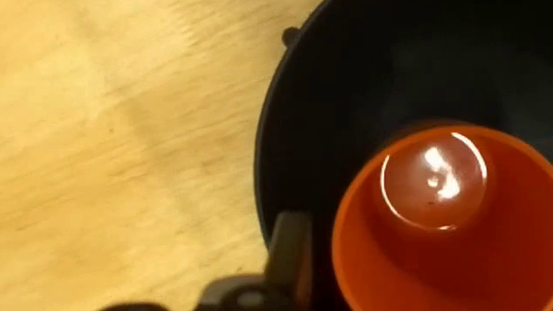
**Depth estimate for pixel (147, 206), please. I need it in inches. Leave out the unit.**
12.1

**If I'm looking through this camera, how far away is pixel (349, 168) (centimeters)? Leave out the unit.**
26.2

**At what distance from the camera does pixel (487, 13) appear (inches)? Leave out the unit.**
9.7

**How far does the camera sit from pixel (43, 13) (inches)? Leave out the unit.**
11.8

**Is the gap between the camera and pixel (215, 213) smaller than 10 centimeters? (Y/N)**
N

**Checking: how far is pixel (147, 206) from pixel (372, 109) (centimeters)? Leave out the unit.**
11.6

